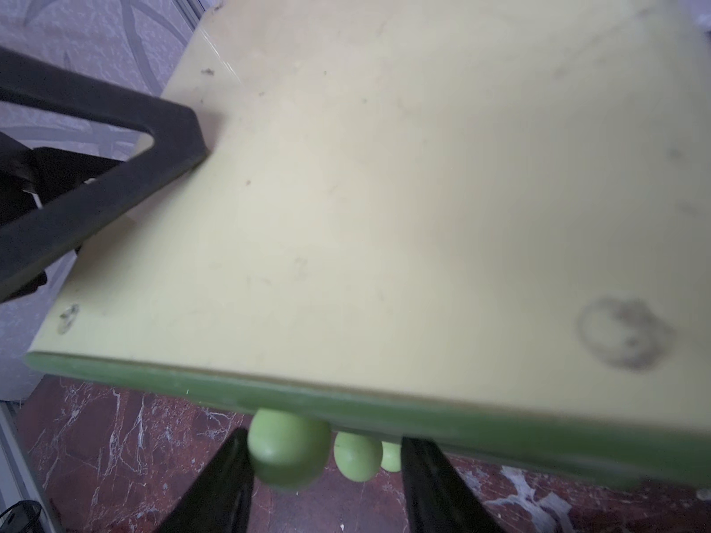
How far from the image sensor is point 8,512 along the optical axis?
32.2cm

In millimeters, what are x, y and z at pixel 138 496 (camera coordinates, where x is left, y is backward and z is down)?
(229, -292, 226)

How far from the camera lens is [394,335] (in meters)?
0.055

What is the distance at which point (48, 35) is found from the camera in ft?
1.346

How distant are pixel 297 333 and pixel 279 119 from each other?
66 mm

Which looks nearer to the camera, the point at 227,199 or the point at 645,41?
the point at 645,41

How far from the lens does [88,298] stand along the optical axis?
3.41 inches

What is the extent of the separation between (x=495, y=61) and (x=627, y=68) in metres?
0.023

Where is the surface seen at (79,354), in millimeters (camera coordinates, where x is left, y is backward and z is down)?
(79, -78, 23)

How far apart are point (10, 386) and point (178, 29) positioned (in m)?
0.675

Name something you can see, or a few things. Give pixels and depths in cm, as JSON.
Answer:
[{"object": "top knob", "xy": [288, 447], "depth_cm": 6.7}]

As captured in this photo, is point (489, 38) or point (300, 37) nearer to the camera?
point (489, 38)

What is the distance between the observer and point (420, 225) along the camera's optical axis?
0.195 ft

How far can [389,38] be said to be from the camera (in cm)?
8.9

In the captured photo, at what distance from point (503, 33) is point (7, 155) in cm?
19.1

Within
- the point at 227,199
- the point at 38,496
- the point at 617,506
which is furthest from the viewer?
the point at 38,496

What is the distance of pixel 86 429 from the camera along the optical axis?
0.355 meters

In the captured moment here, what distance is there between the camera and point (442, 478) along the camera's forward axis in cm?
7.3
